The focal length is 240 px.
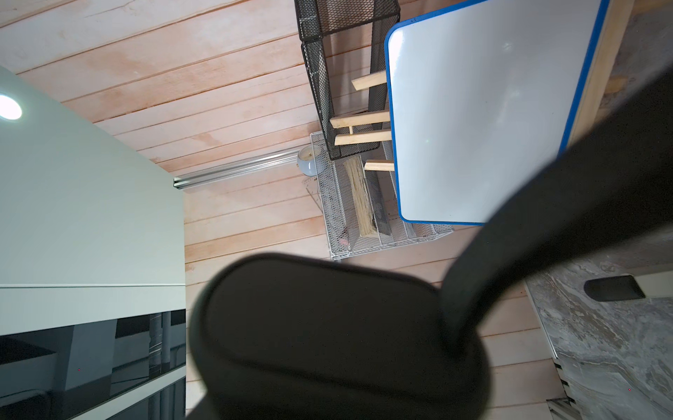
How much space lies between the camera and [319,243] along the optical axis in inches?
30.00

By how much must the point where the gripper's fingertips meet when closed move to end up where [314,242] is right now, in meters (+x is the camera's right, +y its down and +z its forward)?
(-0.030, 0.056, 0.671)

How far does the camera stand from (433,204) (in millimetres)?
419

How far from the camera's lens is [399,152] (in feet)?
1.259

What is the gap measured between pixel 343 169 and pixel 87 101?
0.634 m

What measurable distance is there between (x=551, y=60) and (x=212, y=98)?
25.03 inches

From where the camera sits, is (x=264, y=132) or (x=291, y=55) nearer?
(x=291, y=55)

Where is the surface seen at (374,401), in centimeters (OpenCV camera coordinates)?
(0.9, 3.3, 4.3)

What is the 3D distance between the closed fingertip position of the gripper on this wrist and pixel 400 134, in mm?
334

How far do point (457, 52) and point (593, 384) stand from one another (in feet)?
1.929

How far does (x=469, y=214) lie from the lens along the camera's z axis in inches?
15.96

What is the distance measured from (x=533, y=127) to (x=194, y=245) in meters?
0.941

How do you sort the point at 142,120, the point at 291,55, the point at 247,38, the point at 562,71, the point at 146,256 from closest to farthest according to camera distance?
the point at 562,71 < the point at 247,38 < the point at 291,55 < the point at 142,120 < the point at 146,256

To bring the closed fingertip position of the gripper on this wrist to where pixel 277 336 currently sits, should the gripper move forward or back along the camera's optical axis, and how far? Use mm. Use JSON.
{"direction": "back", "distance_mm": 48}

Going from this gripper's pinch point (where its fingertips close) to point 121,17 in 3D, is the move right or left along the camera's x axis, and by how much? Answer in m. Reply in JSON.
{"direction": "left", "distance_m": 0.347}

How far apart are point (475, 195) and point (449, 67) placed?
192 mm

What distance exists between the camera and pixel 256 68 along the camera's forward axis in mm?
535

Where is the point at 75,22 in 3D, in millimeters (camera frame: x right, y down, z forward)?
(-422, -294, 399)

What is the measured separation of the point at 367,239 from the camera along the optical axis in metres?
0.628

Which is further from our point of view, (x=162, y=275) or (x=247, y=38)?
(x=162, y=275)

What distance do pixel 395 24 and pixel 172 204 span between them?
0.850m

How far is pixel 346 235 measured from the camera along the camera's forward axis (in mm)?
621

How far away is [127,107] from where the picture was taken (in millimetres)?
581

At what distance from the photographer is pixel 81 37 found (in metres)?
0.423

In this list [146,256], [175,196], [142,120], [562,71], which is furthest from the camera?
[175,196]

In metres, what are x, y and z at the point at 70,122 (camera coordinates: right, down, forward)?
(-0.604, -0.189, 0.562)

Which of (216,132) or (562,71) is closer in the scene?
(562,71)
